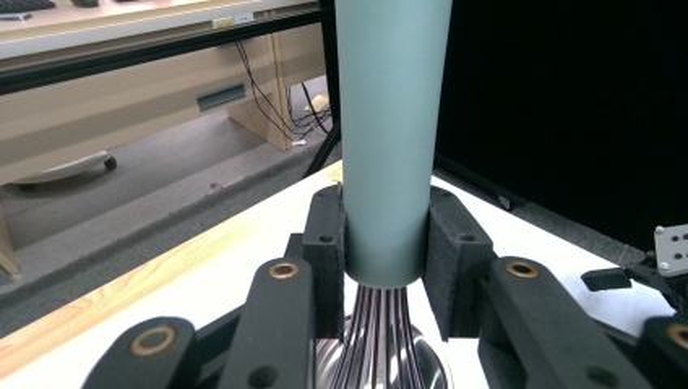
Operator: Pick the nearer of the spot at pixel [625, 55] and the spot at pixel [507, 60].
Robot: the spot at pixel [625, 55]
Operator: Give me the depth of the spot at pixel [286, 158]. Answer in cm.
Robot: ~180.6 cm
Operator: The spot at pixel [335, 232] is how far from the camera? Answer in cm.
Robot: ~8.1 cm
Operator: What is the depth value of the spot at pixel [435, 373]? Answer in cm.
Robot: ~34.2 cm
